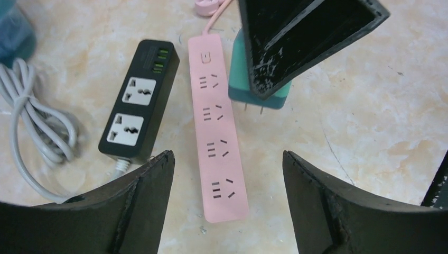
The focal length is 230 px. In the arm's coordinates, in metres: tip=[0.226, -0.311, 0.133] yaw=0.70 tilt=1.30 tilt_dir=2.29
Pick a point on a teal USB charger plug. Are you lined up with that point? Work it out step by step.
Teal USB charger plug: pixel (240, 94)
Where the gripper would land if it went straight down: (234, 183)
Gap right in the picture ≈ 0.009 m
Gap up in the picture ≈ 0.042 m
Picture right, in the arm's axes = (cos(yaw), sin(yaw)) = (cos(0.70), sin(0.70)) = (0.765, 0.644)
Picture up, in the arm's axes = (-sin(yaw), cos(yaw)) = (-0.644, 0.765)
Move = gap right × picture right + gap up × picture up = 0.009 × (0.765, 0.644) + 0.042 × (-0.644, 0.765) = (-0.020, 0.038) m
Target = tip + move = (0.226, -0.311) + (-0.020, 0.038) = (0.206, -0.273) m
Distance to move = √((-0.020)² + 0.038²) = 0.043 m
Lined up (within 0.02 m)? 0.043 ≥ 0.02, so no
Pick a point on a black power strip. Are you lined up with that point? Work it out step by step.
Black power strip: pixel (129, 134)
Where the gripper would land if it went straight down: (234, 183)
Gap right in the picture ≈ -0.115 m
Gap up in the picture ≈ 0.053 m
Picture right, in the arm's axes = (cos(yaw), sin(yaw)) = (cos(0.70), sin(0.70)) = (0.765, 0.644)
Picture up, in the arm's axes = (-sin(yaw), cos(yaw)) = (-0.644, 0.765)
Move = gap right × picture right + gap up × picture up = -0.115 × (0.765, 0.644) + 0.053 × (-0.644, 0.765) = (-0.122, -0.034) m
Target = tip + move = (0.226, -0.311) + (-0.122, -0.034) = (0.104, -0.345) m
Distance to move = √((-0.122)² + (-0.034)²) = 0.127 m
Lined up (within 0.02 m)? 0.127 ≥ 0.02, so no
